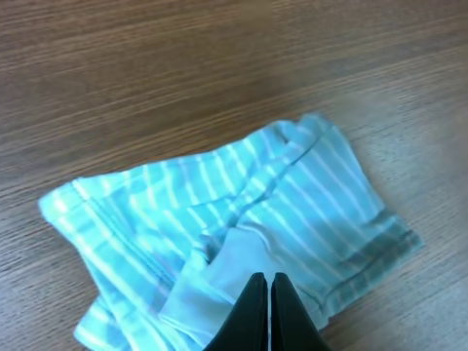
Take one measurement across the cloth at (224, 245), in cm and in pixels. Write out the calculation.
Physical size ≈ 15.9 cm
Edge pixels: (96, 283), (381, 201)
Size in pixels = √((381 − 96)² + (283 − 201)²) = 297 px
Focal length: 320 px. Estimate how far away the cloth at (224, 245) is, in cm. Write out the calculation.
Distance from the camera = focal length × physical size ÷ size in pixels = 320 × 15.9 ÷ 297 = 17.1 cm
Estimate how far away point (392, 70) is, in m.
0.236
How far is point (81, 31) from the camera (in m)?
0.176
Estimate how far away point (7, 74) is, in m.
0.164
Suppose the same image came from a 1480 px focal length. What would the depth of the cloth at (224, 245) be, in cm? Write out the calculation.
Distance from the camera = focal length × physical size ÷ size in pixels = 1480 × 15.9 ÷ 297 = 79.2 cm
